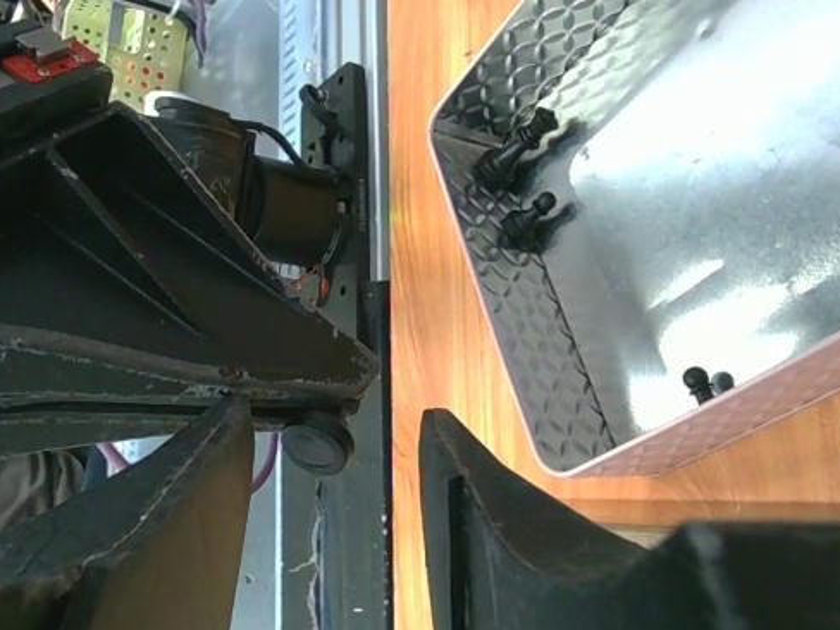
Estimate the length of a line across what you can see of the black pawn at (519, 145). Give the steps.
True size ≈ 4.3 cm
Edges: (481, 184), (551, 114)
Size in pixels = √((551 − 481)² + (184 − 114)²) = 99 px
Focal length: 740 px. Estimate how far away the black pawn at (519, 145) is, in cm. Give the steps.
Distance from the camera = focal length × true size / size in pixels = 740 × 4.3 / 99 = 32.1 cm
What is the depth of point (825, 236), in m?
0.227
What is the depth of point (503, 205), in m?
0.333
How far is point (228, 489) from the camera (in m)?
0.118
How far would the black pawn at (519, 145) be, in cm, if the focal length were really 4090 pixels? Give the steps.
Distance from the camera = focal length × true size / size in pixels = 4090 × 4.3 / 99 = 177.6 cm
